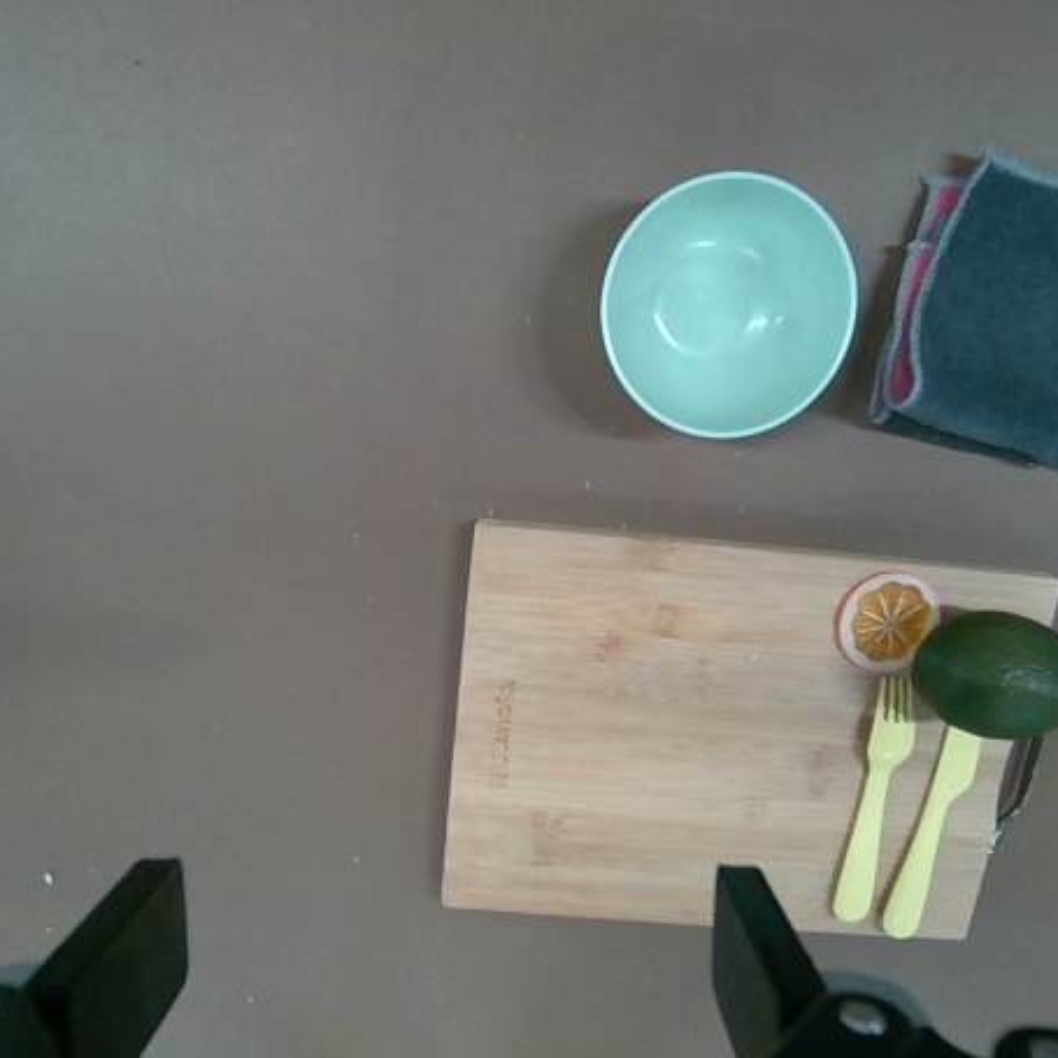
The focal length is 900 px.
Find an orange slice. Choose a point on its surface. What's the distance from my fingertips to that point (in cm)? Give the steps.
Where the fingertips would meet: pixel (457, 886), depth ≈ 16.4 cm
Orange slice: pixel (887, 615), depth ≈ 49.4 cm
Ahead = object depth − fingertip depth = 49.4 − 16.4 = 33.0 cm
Right of the fingertips ≈ 21.5 cm
Down from the fingertips ≈ -2.9 cm
Distance = √(ahead² + right² + down²) = √(33.0² + 21.5² + (-2.9)²) = 39.5 cm
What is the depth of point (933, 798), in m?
0.53
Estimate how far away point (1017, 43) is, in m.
0.44
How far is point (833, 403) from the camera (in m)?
0.48
